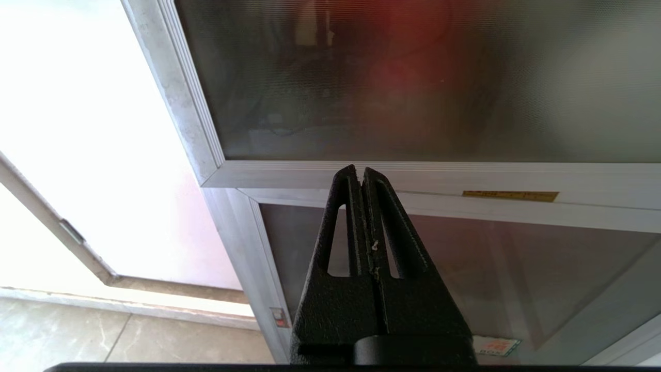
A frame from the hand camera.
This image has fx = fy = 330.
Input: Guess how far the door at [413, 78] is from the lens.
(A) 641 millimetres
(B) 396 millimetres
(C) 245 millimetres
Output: (C)
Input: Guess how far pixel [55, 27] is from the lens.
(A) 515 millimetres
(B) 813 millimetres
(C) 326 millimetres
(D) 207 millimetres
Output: (A)
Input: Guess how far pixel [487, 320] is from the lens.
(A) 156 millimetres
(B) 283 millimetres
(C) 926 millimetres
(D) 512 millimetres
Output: (D)
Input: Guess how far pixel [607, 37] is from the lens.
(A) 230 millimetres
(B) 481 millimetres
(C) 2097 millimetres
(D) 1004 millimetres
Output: (A)
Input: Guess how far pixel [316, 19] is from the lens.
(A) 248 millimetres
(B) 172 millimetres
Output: (A)
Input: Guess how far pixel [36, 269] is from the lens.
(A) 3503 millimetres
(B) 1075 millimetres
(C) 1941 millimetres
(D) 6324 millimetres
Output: (B)
